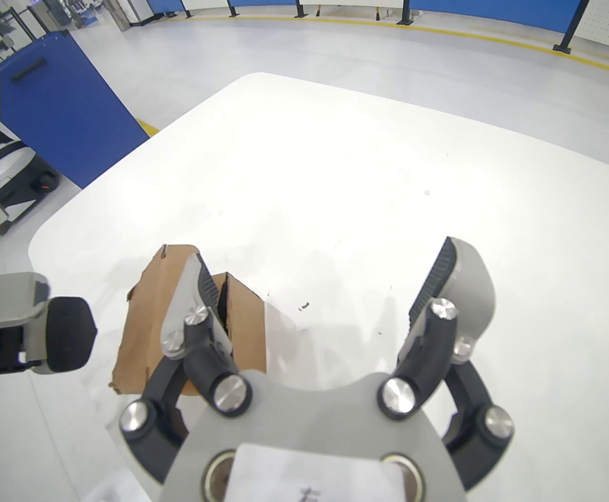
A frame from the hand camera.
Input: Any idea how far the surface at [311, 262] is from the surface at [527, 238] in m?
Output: About 0.239 m.
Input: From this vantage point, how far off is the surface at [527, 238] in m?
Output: Maybe 0.250 m.
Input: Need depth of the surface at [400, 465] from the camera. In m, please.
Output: Around 0.047 m.
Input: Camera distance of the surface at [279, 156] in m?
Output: Estimated at 0.374 m.
